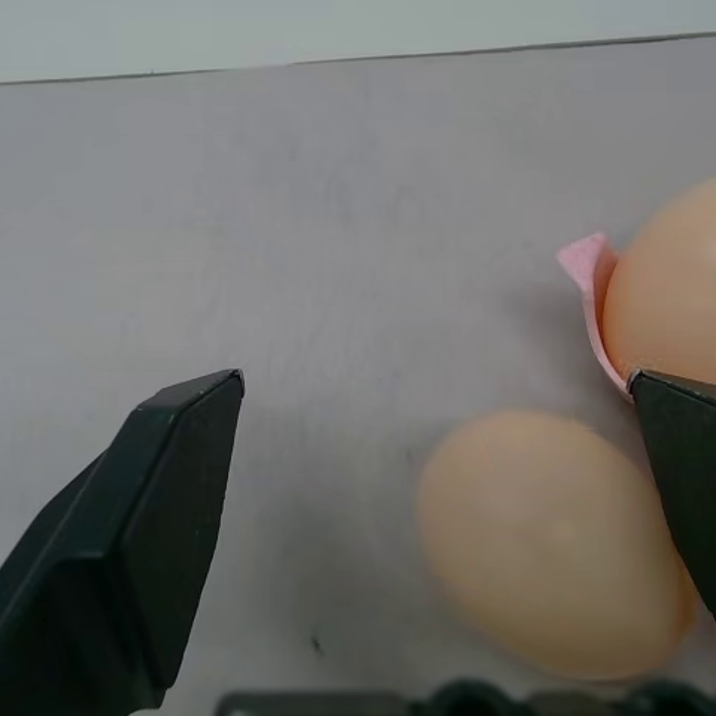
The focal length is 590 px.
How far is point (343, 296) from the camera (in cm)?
14.6
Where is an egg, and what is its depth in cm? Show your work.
Location: (548, 543)
Opposite edges: (500, 414), (599, 678)
Apparent size = sqrt((599 - 500)^2 + (678 - 414)^2) = 282 px
Actual size ≈ 4.2 cm
Depth = focal length * actual size / apparent size = 590 * 4.2 / 282 = 8.8 cm
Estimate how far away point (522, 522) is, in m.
0.09
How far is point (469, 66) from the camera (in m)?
0.20
